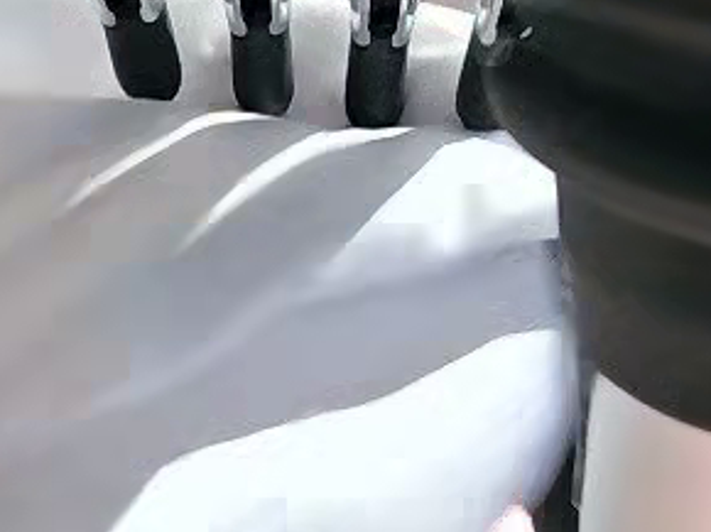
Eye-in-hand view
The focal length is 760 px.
the spot at 530,185 depth (from camera): 5.6 inches.
the spot at 170,165 depth (from camera): 5.9 inches.
the spot at 641,513 depth (from camera): 3.0 inches.
the spot at 626,513 depth (from camera): 3.1 inches.
the spot at 680,405 depth (from camera): 2.6 inches.
the spot at 614,476 depth (from camera): 3.0 inches.
the spot at 170,165 / the spot at 626,513 distance: 4.2 inches.
point-to-point distance the spot at 589,334–the spot at 641,513: 0.8 inches.
